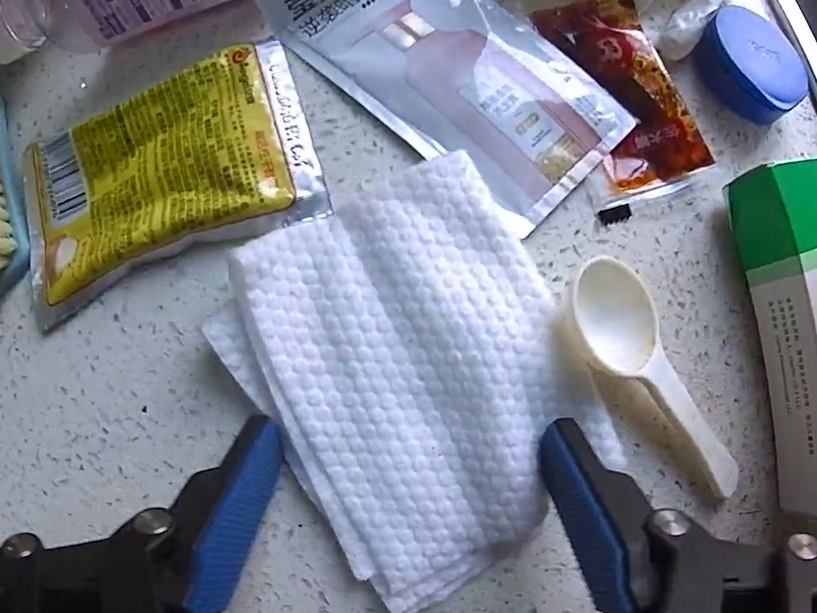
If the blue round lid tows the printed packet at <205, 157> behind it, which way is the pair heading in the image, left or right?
right
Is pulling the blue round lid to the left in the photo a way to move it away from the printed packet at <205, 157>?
no
